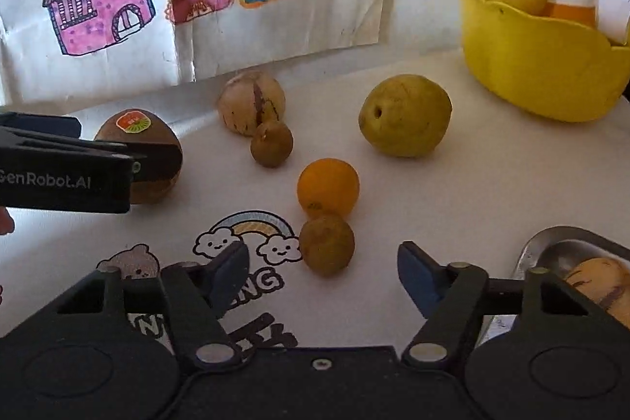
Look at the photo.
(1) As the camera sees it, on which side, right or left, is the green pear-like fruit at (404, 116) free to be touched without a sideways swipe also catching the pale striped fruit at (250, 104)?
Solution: right
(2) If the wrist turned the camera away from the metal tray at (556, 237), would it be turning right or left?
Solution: left
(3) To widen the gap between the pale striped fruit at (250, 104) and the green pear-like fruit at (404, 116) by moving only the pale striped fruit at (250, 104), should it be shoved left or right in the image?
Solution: left
